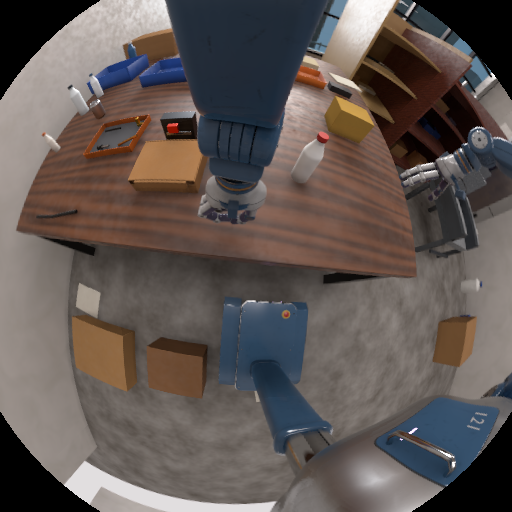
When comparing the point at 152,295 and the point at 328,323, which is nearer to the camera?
the point at 152,295

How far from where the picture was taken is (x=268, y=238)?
19.64 inches

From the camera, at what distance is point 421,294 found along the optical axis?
1484mm

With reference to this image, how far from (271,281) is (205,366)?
0.752 meters

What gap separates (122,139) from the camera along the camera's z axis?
492 mm

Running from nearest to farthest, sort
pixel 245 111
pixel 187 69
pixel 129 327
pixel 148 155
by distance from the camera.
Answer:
pixel 187 69 → pixel 245 111 → pixel 148 155 → pixel 129 327

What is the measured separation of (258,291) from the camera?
1.241m

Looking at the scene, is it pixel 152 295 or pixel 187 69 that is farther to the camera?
pixel 152 295

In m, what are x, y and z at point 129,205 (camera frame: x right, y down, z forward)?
(-0.400, -0.160, 0.458)

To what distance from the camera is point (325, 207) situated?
21.59 inches

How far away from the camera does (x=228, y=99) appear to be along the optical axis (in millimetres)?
75

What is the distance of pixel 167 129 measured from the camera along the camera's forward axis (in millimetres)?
437

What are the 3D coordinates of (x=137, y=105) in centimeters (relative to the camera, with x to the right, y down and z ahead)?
(-60.6, -77.0, 54.7)

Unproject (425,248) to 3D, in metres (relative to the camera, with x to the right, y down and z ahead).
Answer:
(1.928, -0.085, 1.408)

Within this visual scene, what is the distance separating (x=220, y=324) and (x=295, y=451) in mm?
983

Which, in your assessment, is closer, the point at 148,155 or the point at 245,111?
the point at 245,111

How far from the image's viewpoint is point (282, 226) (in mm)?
512

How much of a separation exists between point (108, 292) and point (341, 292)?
1869 mm

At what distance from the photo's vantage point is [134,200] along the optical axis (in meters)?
0.463

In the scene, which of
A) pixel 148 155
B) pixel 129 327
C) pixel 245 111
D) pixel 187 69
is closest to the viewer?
pixel 187 69

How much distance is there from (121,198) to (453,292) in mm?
3986

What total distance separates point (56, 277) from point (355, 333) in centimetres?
259.8

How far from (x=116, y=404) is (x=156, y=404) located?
462 millimetres
